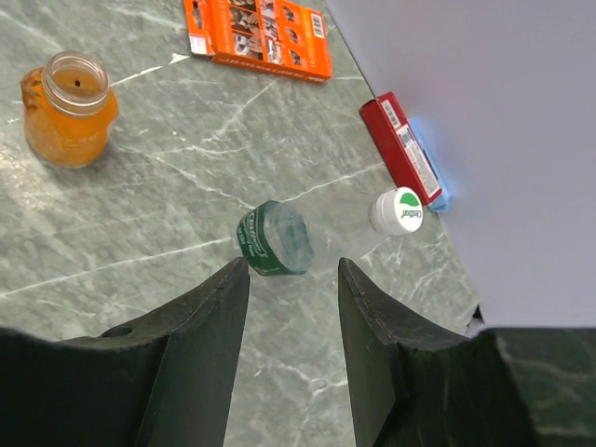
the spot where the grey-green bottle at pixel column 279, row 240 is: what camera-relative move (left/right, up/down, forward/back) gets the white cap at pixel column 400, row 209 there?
88 millimeters to the left; 26 millimeters down; 100 millimeters forward

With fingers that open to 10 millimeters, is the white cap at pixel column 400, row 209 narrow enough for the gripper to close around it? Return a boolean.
False

